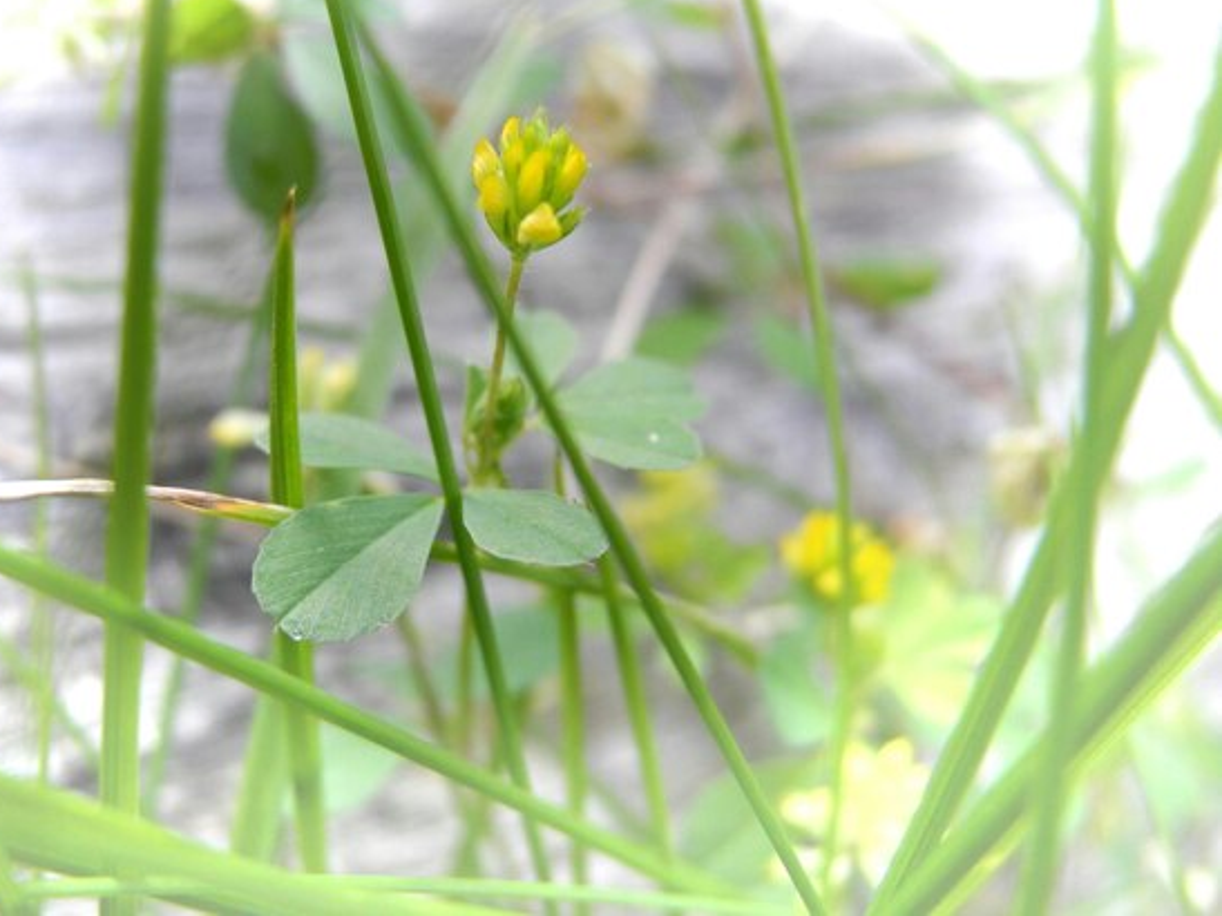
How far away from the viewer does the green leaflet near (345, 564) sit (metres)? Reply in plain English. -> The green leaflet near (345, 564) lies at roughly 0.091 m from the camera.
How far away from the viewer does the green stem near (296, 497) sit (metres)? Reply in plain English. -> The green stem near (296, 497) lies at roughly 0.093 m from the camera.
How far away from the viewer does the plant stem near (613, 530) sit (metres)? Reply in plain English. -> The plant stem near (613, 530) lies at roughly 0.089 m from the camera.
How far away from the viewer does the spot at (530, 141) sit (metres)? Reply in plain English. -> The spot at (530, 141) lies at roughly 0.091 m from the camera.
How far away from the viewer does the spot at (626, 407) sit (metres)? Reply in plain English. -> The spot at (626, 407) lies at roughly 0.105 m from the camera.
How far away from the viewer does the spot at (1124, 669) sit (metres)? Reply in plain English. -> The spot at (1124, 669) lies at roughly 0.081 m from the camera.
